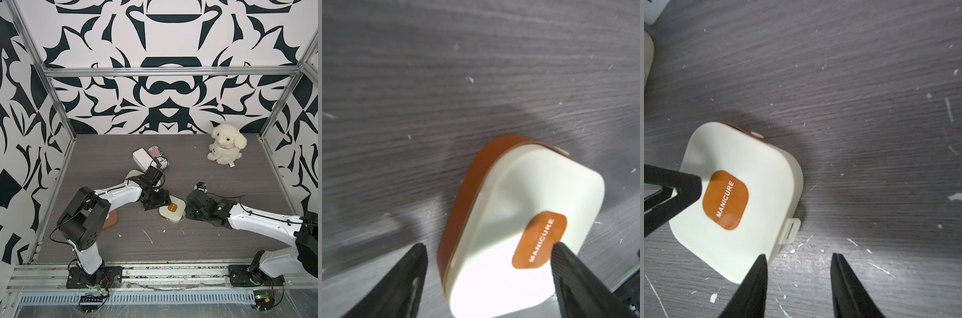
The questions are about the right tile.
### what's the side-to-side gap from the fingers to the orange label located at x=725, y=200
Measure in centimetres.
Close to 6.4 cm left.

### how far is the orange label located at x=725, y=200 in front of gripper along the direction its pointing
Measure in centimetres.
The orange label located at x=725, y=200: 4.8 cm.

